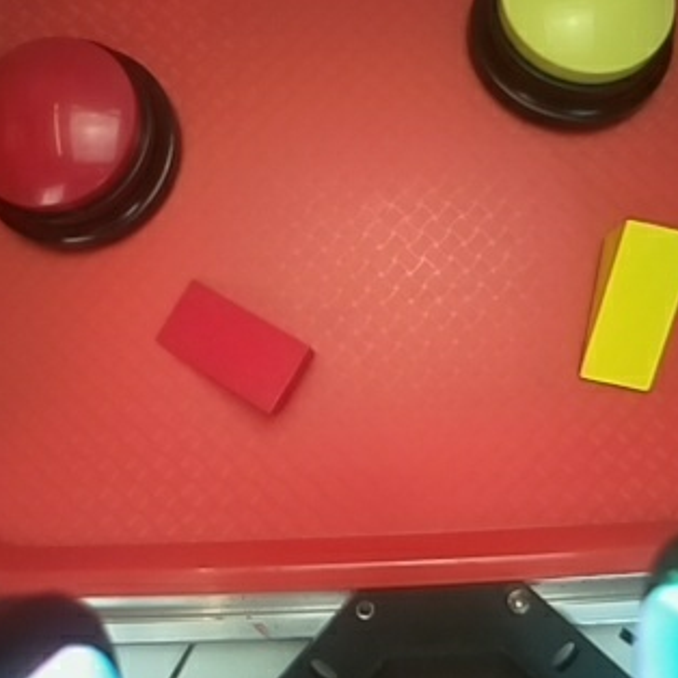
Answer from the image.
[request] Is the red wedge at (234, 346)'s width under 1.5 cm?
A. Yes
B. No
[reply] B
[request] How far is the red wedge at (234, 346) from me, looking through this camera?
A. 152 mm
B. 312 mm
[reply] B
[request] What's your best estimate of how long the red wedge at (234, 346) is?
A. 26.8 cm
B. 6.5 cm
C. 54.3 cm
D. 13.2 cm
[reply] B
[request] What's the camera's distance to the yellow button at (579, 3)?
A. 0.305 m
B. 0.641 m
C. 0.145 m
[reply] A
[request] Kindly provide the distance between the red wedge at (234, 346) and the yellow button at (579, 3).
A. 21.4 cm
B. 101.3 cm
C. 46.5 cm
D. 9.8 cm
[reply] A
